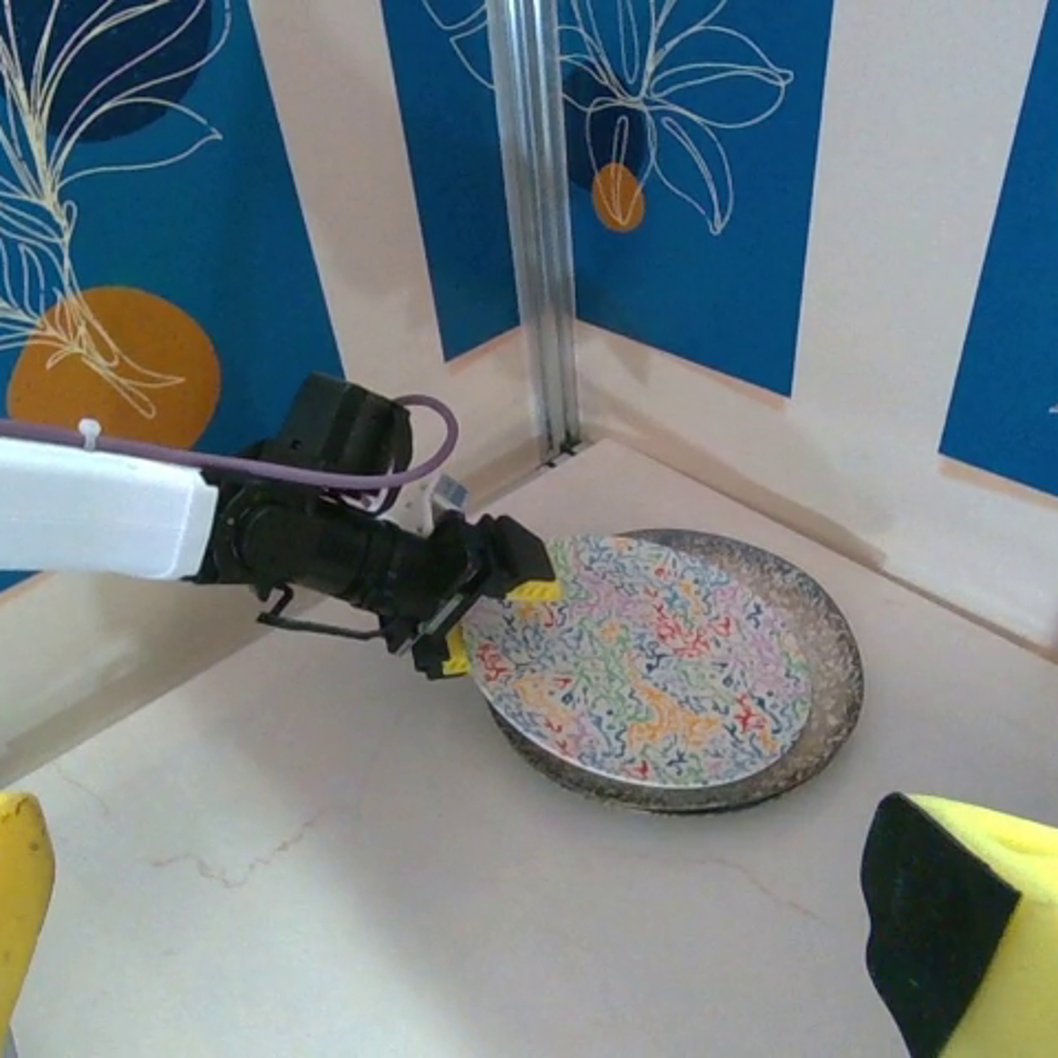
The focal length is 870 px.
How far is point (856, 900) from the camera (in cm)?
51.3
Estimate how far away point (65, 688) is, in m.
0.739
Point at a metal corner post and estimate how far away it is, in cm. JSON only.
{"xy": [534, 221], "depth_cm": 81.6}
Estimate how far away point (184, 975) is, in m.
0.541
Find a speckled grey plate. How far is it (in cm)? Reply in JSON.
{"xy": [832, 691], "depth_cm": 60.0}
